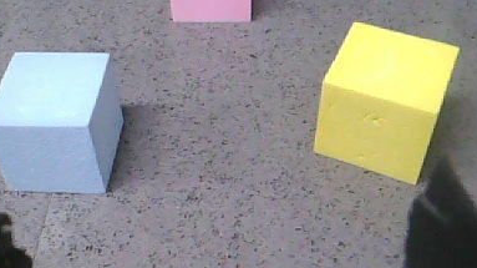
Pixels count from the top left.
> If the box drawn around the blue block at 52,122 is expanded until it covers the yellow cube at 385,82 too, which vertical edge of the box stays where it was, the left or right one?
left
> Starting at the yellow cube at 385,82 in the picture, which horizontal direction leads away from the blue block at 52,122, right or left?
right
